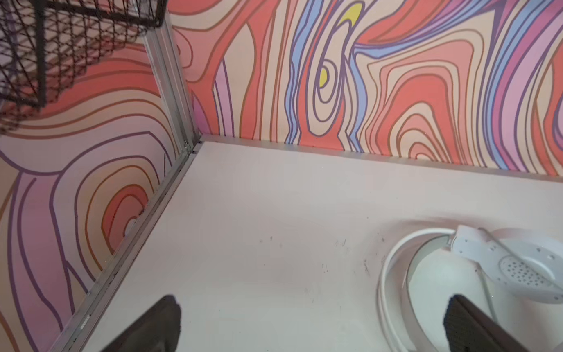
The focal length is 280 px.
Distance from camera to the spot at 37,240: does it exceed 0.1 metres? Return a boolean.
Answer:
True
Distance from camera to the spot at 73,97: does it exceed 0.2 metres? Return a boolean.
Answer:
True
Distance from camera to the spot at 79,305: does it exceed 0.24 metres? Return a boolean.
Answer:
True
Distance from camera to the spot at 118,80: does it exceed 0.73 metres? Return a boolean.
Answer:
False
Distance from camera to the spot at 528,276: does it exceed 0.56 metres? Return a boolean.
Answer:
False
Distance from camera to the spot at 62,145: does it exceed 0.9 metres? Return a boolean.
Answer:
False
